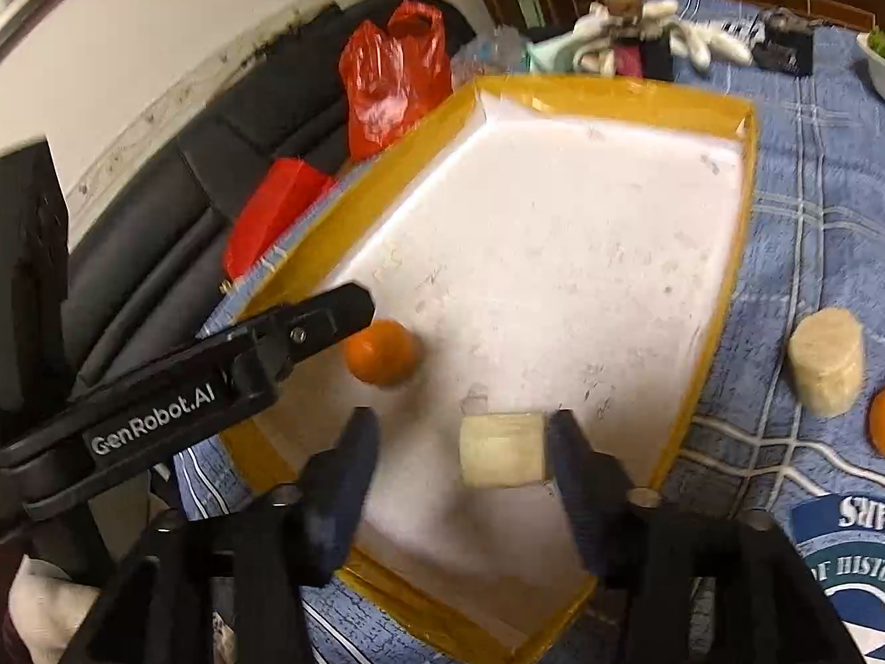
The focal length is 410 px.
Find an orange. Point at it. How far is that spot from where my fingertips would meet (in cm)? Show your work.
Where the fingertips would meet: pixel (463, 424), depth ≈ 12.9 cm
Orange: pixel (379, 360), depth ≈ 18.2 cm
Ahead = object depth - fingertip depth = 18.2 - 12.9 = 5.3 cm
Right of the fingertips ≈ -3.8 cm
Down from the fingertips ≈ -1.5 cm
Distance = sqrt(ahead^2 + right^2 + down^2) = sqrt(5.3^2 + (-3.8)^2 + (-1.5)^2) = 6.7 cm
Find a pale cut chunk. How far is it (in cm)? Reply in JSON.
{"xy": [502, 449], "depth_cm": 14.0}
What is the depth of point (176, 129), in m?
0.906
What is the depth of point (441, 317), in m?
0.219
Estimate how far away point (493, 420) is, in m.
0.147
